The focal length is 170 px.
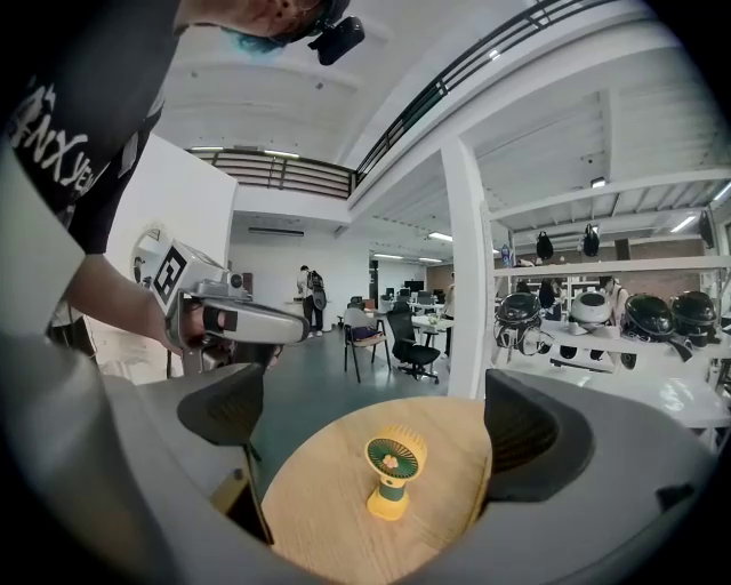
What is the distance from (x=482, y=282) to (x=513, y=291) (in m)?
0.633

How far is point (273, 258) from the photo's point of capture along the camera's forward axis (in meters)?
3.403

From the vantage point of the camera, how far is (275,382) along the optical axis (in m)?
1.737

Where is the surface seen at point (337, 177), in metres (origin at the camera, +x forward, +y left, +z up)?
(3.287, 0.642, 2.394)

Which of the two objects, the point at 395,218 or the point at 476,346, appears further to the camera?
the point at 395,218

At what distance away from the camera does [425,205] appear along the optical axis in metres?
2.917

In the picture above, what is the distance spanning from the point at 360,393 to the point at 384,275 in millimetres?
3185

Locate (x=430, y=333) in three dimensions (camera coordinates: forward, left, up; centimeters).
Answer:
(231.1, -88.4, -62.2)

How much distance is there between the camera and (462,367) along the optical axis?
1.217 metres

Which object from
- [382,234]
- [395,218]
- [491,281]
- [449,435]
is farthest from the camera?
[382,234]

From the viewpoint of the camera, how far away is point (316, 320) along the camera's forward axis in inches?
149.43

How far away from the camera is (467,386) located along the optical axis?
1.153 m

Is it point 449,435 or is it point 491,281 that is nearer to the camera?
point 449,435

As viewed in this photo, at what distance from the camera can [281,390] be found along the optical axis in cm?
159.1

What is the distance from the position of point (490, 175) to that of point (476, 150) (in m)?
0.580

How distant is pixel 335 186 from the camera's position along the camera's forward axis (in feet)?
10.743

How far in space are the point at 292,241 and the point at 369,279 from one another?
2.095 metres
